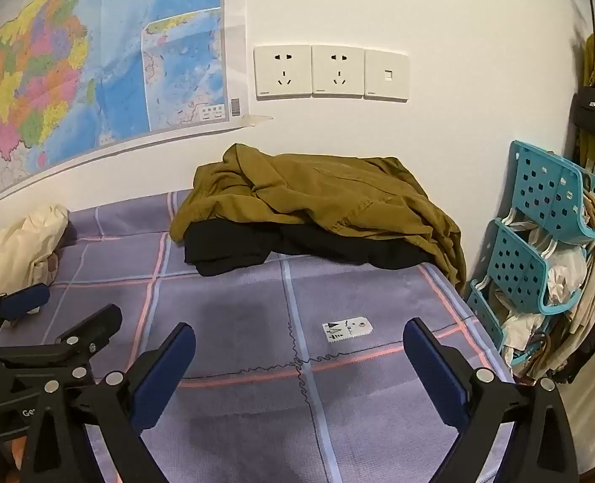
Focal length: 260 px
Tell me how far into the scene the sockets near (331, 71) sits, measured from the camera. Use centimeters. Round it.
about 32 cm

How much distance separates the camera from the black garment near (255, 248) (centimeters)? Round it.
about 29 cm

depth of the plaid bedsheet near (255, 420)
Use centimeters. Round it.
about 16 cm

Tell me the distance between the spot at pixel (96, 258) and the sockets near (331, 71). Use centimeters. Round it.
about 48 cm

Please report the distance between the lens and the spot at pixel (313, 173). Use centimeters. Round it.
about 32 cm

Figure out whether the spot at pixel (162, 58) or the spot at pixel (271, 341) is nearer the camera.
the spot at pixel (271, 341)

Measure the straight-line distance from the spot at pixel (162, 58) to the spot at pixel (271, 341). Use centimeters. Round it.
about 42 cm

